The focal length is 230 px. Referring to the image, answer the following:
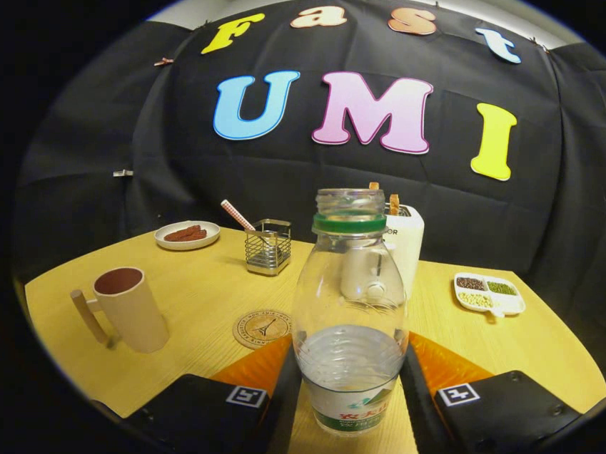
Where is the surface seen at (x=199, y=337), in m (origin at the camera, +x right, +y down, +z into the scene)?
(-0.138, 0.151, 0.241)

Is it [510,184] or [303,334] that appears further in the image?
[510,184]

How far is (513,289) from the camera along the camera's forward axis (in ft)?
1.05

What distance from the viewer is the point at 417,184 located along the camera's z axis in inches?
22.97

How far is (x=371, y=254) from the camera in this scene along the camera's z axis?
3.62 inches

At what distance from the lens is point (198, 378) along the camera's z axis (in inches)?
2.85

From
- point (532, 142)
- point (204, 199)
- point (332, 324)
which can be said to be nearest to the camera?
point (332, 324)

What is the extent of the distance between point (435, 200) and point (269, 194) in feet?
1.65

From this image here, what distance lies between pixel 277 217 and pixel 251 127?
35.6 centimetres

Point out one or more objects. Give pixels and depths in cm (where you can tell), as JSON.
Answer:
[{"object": "straw", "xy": [238, 215], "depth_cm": 40.8}, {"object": "clear plastic bottle", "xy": [350, 293]}, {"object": "beige cup", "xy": [128, 308]}, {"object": "round cork coaster", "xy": [262, 328], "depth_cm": 27.1}, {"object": "light wooden table", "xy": [203, 293], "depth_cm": 35.3}, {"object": "white toaster", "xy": [405, 247], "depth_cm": 30.1}]

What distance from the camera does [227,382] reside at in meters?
0.08

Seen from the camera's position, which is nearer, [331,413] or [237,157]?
[331,413]

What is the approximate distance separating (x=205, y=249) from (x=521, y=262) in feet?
3.29

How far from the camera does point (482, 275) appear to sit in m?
0.43

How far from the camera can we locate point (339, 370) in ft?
0.29

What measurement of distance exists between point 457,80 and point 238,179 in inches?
32.33

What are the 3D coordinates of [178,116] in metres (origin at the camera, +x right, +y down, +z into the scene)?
(-0.572, -0.544, 0.800)

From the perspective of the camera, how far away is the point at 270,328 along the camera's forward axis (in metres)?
0.27
